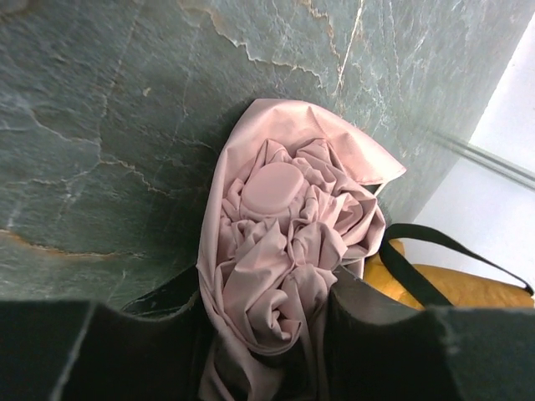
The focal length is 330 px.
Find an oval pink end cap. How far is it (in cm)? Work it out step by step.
Location: (270, 191)
Endpoints: (254, 212), (289, 164)
Apparent size = √((289 − 254)² + (212 − 164)²) = 59 px
Real size ≈ 2.0 cm
Distance from the camera = focal length × real size ÷ apparent size = 330 × 2.0 ÷ 59 = 11.2 cm
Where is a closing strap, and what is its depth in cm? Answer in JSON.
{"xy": [402, 271], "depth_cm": 47.6}
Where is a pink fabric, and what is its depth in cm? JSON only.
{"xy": [266, 266], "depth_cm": 9.0}
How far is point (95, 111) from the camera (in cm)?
7.4
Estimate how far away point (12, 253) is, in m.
0.077
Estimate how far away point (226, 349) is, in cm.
8.4
